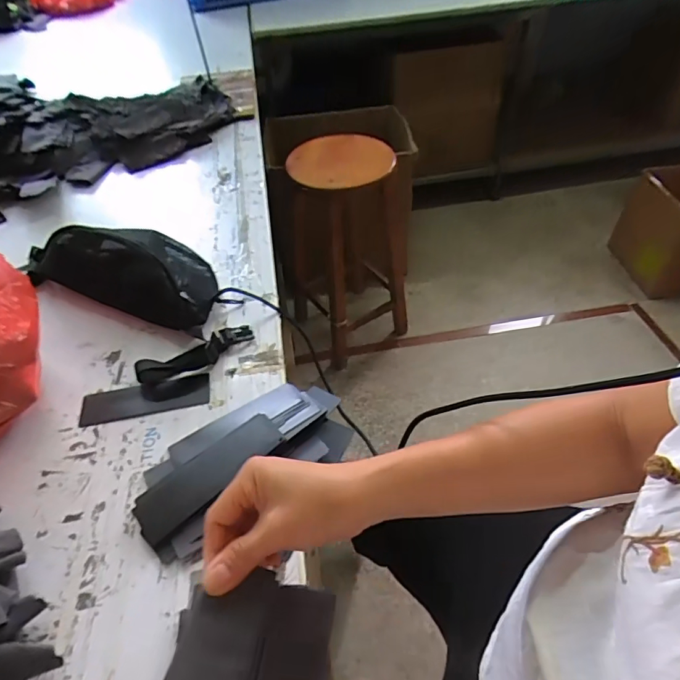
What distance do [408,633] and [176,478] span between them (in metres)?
0.823

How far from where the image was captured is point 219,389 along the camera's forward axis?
56.9 centimetres

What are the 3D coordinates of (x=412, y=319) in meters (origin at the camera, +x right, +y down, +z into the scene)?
(0.264, -0.075, 1.745)

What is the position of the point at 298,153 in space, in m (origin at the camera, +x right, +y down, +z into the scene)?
(-0.105, -0.471, 1.215)

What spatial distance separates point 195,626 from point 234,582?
0.108ft

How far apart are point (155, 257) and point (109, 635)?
42.2 centimetres

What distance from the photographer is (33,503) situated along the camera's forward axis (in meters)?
0.484

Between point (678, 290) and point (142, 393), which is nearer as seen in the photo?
point (142, 393)

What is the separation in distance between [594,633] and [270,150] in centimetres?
178.2

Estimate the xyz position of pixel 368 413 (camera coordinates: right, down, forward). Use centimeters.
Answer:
(8.4, 22.0, 144.4)

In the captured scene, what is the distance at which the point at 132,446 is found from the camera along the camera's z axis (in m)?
0.524

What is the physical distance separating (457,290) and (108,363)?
147.6cm

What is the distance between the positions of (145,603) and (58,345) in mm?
361

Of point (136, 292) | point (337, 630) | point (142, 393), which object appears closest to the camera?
point (142, 393)

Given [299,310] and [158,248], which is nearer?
[158,248]

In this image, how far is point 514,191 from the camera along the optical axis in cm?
210.7

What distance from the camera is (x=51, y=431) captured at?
544 mm

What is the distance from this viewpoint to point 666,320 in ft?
5.446

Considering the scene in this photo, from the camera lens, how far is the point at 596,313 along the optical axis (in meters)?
1.664

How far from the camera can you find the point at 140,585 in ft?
1.406

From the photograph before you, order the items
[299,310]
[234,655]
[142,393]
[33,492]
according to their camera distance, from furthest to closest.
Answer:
[299,310] > [142,393] > [33,492] > [234,655]

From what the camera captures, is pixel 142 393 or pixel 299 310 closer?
pixel 142 393

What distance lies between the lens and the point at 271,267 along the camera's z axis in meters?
0.736
